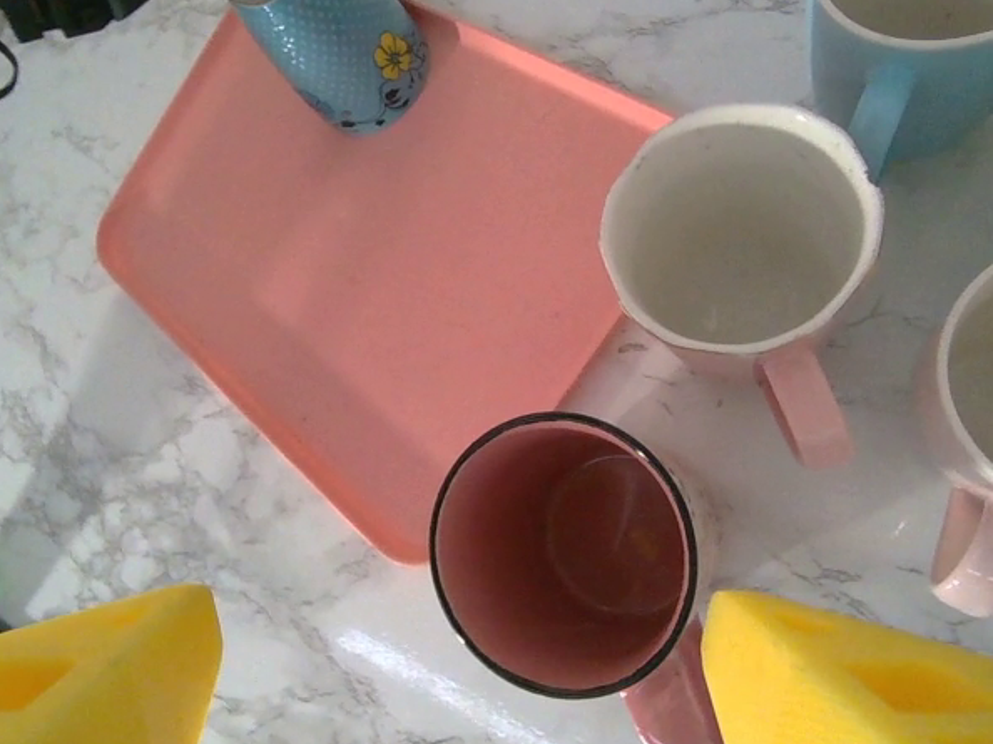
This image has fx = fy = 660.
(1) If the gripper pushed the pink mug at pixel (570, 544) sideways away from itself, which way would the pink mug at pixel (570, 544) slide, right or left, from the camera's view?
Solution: right
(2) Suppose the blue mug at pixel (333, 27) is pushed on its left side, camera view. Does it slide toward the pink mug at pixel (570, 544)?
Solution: yes
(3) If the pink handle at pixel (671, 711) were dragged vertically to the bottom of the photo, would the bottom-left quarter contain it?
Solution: no
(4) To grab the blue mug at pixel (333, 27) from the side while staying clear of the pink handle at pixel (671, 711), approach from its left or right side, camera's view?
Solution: left
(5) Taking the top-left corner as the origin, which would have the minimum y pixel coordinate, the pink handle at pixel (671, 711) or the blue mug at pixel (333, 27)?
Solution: the blue mug
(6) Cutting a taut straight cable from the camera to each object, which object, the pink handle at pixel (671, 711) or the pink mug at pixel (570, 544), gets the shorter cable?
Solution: the pink handle
